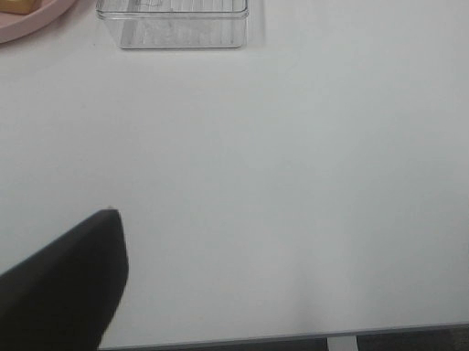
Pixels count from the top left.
measured fingertip distance to the bread slice at (21, 4): 43.2 cm
